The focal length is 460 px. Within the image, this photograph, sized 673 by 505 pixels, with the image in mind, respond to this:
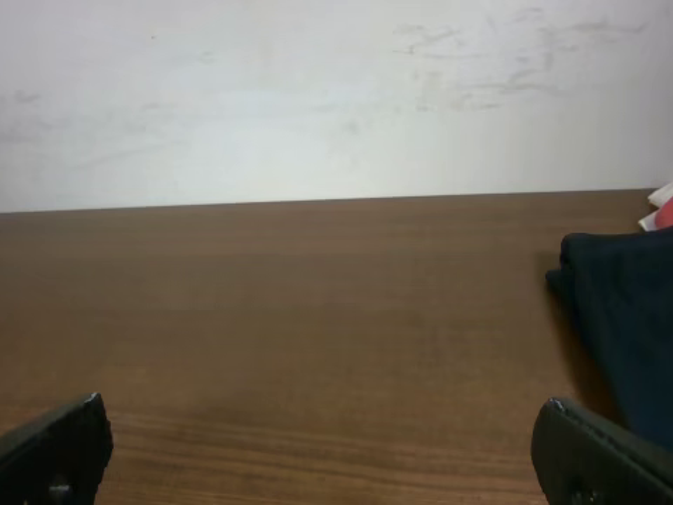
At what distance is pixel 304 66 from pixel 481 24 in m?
0.210

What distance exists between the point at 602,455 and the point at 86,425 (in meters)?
0.091

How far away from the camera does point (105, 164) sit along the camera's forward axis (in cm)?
66.2

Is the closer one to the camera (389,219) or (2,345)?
(2,345)

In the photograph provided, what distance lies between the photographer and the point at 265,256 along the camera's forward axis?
519 millimetres

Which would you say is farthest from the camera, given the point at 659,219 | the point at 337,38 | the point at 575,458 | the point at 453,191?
the point at 453,191

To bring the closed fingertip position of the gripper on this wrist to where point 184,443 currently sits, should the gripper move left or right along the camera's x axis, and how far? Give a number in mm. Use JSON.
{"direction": "left", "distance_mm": 99}

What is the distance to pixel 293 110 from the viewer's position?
589mm

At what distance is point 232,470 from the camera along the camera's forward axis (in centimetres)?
28.3

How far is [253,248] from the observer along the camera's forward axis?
21.20 inches

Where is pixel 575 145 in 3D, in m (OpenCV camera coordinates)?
(0.295, -0.133, 0.568)

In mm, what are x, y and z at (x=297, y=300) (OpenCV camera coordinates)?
(-37, 46, 437)

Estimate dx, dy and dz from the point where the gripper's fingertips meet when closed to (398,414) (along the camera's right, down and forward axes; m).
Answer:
(0.045, 0.075, 0.215)

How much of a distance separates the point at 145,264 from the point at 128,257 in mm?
35

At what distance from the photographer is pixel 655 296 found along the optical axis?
0.348 m

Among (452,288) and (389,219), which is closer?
(452,288)

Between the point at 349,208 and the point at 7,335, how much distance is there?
0.408 metres

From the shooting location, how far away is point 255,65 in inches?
22.32

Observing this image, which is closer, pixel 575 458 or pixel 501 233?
pixel 575 458

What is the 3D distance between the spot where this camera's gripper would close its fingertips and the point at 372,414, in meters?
0.232

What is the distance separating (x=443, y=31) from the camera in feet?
1.719

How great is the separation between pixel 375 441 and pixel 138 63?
549mm

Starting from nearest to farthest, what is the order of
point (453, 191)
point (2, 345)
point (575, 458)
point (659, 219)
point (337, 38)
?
point (575, 458), point (2, 345), point (659, 219), point (337, 38), point (453, 191)

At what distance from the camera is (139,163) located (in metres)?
0.654

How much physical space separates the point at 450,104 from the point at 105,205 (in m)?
0.530

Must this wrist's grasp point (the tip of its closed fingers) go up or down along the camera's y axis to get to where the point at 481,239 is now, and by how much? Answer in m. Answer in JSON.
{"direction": "up", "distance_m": 0.049}

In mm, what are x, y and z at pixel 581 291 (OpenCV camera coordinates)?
(195, 31, 367)
